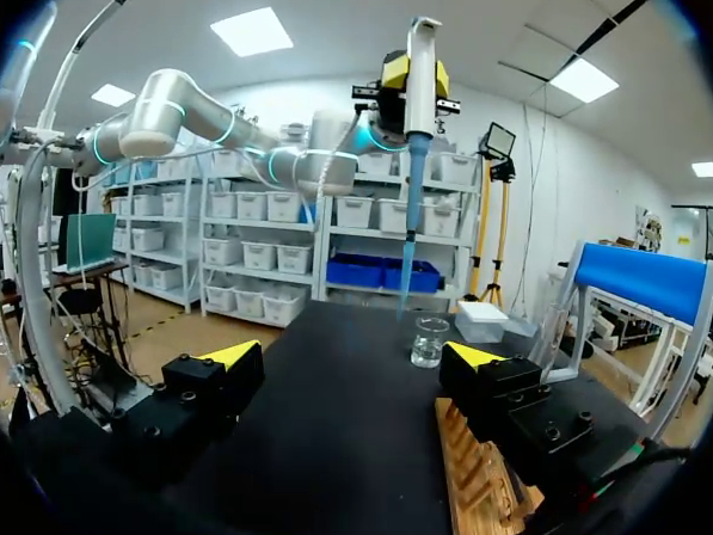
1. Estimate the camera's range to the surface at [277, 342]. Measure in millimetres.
Approx. 486 millimetres.
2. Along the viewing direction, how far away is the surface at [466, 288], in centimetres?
Approx. 187.1 centimetres.
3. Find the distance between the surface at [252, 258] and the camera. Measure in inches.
Approx. 79.8 inches.
